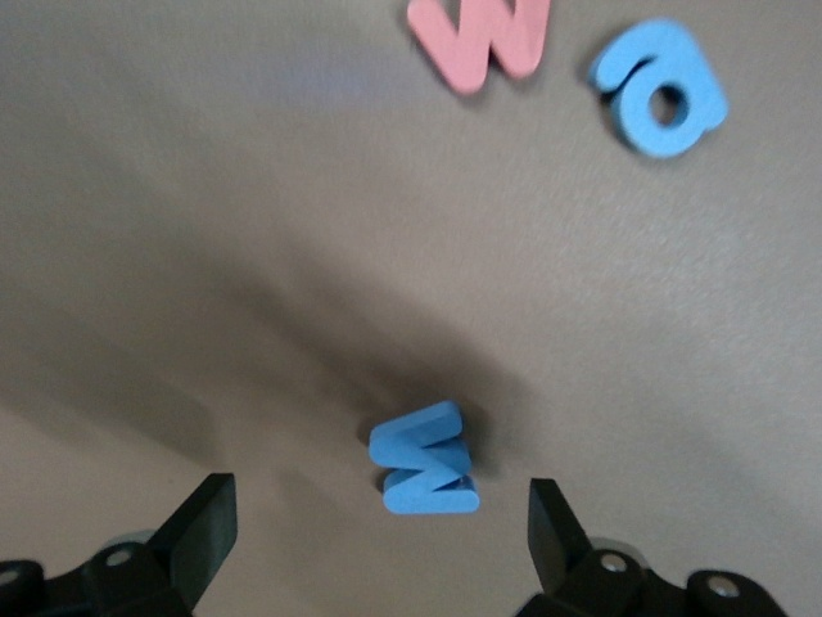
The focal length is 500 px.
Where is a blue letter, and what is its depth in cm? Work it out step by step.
Pixel: (425, 459)
Edges: (410, 412), (432, 513)
Span in pixels = sqrt((432 - 410)**2 + (513 - 412)**2) = 103 px
Real span ~ 3.5 cm
Depth = focal length * real span / span in pixels = 500 * 3.5 / 103 = 17.0 cm
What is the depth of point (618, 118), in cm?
12.8
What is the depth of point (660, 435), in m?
0.163
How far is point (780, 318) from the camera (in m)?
0.149
